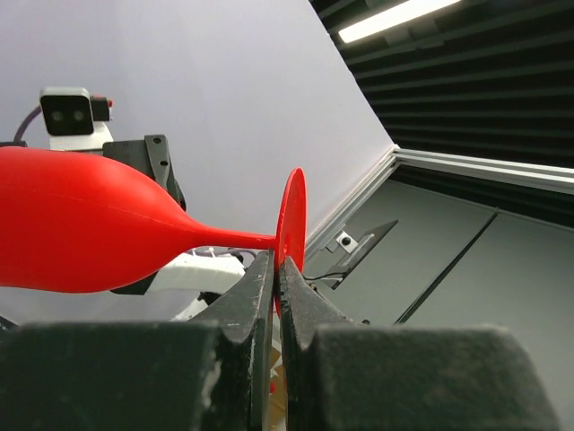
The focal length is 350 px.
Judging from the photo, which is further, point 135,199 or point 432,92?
point 432,92

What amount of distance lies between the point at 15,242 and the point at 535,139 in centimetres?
286.1

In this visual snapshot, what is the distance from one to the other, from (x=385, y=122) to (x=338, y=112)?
285.4 centimetres

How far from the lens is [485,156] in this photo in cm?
277.4

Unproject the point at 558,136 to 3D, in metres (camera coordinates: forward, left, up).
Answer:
(2.136, -1.710, 0.498)

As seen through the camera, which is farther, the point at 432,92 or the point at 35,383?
the point at 432,92

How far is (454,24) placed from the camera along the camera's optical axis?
2.103m

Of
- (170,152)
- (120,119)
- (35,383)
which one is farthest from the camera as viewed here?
(170,152)

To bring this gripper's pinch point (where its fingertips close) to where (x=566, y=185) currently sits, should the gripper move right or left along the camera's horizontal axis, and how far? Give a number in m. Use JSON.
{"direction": "right", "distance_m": 0.466}

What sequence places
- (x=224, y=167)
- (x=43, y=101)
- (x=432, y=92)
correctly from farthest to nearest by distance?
(x=432, y=92) > (x=224, y=167) > (x=43, y=101)

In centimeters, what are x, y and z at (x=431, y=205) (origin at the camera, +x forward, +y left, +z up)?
(354.6, -153.2, 12.9)

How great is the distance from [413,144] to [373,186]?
272.8cm

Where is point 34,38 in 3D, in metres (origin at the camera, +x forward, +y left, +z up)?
(0.648, 0.459, 0.335)

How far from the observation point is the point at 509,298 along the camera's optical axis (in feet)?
8.099

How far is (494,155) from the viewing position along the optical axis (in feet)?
8.840

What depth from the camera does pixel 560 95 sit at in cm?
195.2

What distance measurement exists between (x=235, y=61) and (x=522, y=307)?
2.566 meters

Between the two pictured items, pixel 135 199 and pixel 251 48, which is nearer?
pixel 135 199

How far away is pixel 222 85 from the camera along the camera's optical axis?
2.543 feet

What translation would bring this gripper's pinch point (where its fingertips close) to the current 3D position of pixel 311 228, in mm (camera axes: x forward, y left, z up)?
(819, -87, -10)

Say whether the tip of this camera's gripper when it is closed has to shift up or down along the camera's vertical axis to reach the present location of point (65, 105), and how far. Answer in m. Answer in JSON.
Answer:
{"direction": "up", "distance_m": 0.126}

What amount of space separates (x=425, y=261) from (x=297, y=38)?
2735 mm

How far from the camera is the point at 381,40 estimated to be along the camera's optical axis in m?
2.640

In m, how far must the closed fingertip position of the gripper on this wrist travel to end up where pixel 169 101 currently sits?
0.695

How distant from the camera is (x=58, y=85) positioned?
67.5 cm

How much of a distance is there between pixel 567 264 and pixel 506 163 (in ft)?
7.768

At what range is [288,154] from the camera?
0.880 meters
